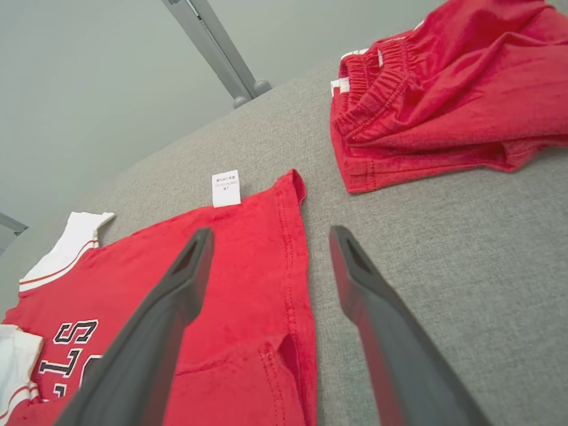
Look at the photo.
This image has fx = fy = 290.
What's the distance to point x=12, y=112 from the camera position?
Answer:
It's 0.649m away.
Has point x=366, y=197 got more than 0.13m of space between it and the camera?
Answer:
Yes.
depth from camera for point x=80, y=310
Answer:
About 0.282m.
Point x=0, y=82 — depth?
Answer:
Maybe 0.593m.
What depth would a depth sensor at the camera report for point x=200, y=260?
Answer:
It's about 0.089m away.
